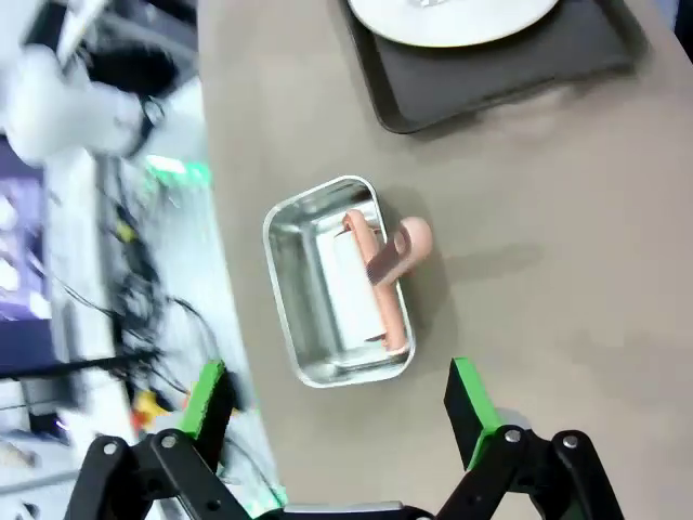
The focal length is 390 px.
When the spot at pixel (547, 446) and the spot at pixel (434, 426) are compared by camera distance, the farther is the spot at pixel (434, 426).
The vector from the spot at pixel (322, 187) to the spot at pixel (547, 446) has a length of 30.7 cm.
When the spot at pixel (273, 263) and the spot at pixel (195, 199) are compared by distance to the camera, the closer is the spot at pixel (273, 263).
